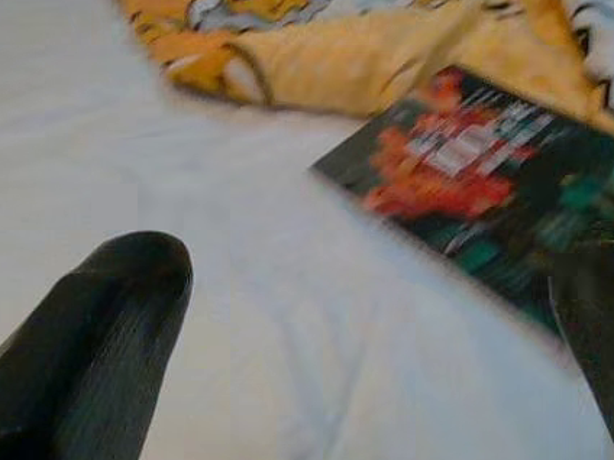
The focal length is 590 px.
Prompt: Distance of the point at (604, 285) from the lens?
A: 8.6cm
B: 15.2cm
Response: A

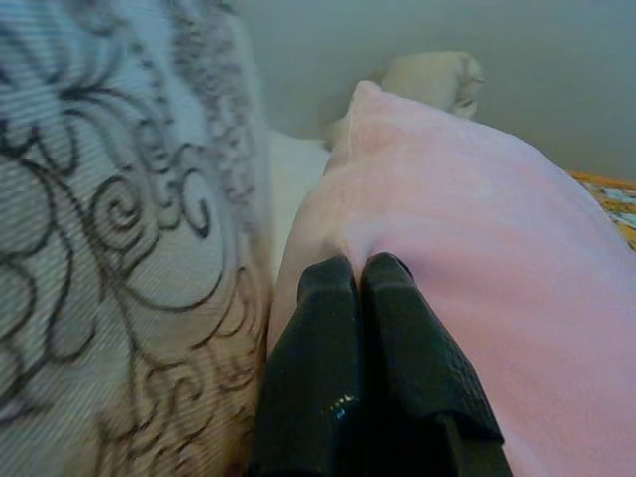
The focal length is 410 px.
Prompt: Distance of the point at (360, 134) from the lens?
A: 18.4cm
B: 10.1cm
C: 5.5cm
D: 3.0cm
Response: A

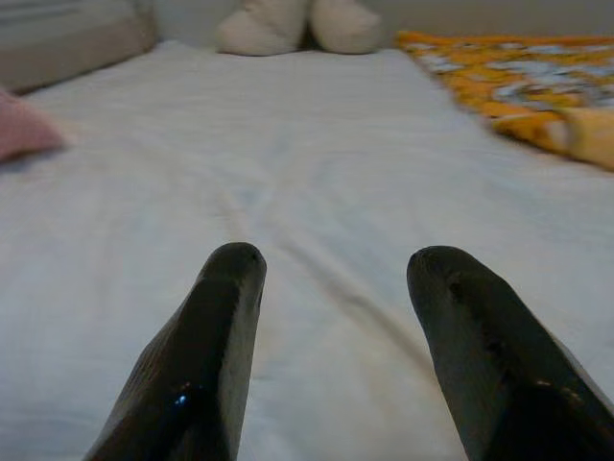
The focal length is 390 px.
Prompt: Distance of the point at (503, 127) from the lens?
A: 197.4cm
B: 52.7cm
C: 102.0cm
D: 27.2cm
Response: B

